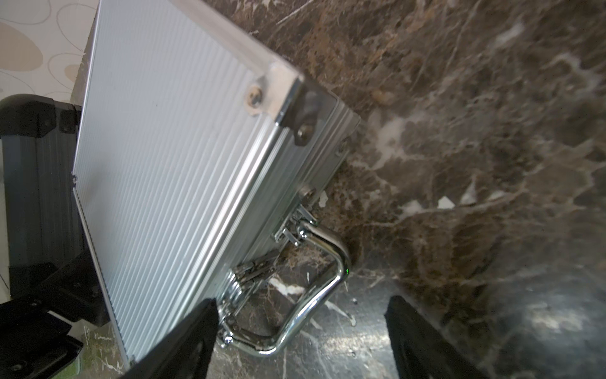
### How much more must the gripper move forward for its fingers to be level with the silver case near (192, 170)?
2.9 cm

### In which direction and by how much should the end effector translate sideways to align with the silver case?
5.2 cm to the left

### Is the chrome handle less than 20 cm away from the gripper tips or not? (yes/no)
yes

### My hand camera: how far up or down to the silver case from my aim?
5.1 cm up

